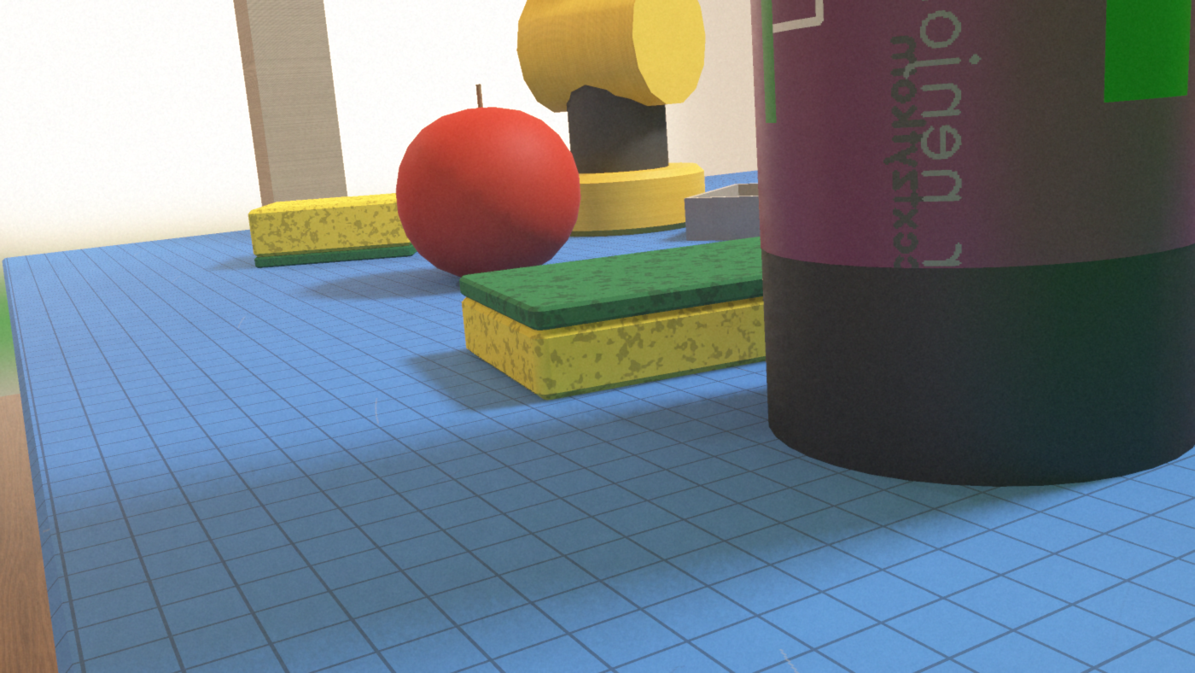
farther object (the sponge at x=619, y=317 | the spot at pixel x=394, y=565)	the sponge at x=619, y=317
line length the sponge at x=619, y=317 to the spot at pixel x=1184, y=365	12.9 cm
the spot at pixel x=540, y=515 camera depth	19.3 cm
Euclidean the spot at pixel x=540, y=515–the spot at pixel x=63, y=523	9.6 cm
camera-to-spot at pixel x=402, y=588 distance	16.7 cm
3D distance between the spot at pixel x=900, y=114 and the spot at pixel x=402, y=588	11.5 cm
